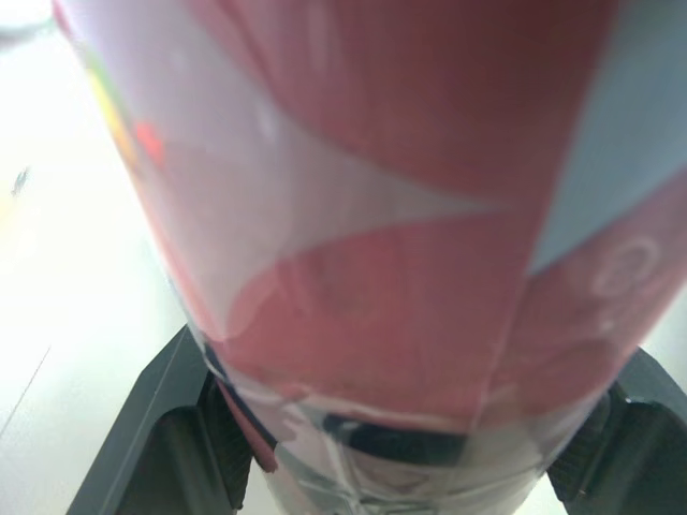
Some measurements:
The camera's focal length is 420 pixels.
Prompt: Find the depth of the spot at column 558, row 494. I need it in m.
Response: Roughly 0.069 m from the viewpoint.

Prompt: Figure out whether the spot at column 27, row 188 or the spot at column 602, row 468 is nearer the camera.
Response: The spot at column 602, row 468 sits closer.

Prompt: What depth would a depth sensor at the camera report for the spot at column 464, row 158, in m?
Response: 0.049 m or so.

